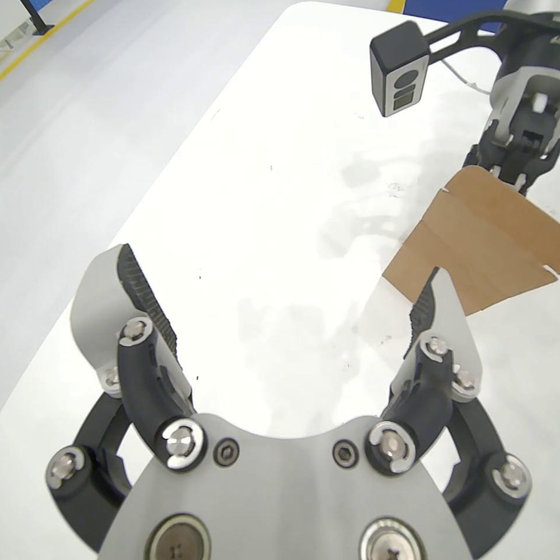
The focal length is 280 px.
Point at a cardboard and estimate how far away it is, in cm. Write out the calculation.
Position in the image: (498, 247)
Opposite edges: (423, 216), (524, 291)
Size in pixels = sqrt((524 - 423)^2 + (291 - 216)^2) = 126 px
True size ≈ 8.5 cm
Depth = focal length * true size / size in pixels = 280 * 8.5 / 126 = 18.9 cm
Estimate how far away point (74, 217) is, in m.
1.248
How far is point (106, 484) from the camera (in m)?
0.066
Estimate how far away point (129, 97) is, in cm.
154.0
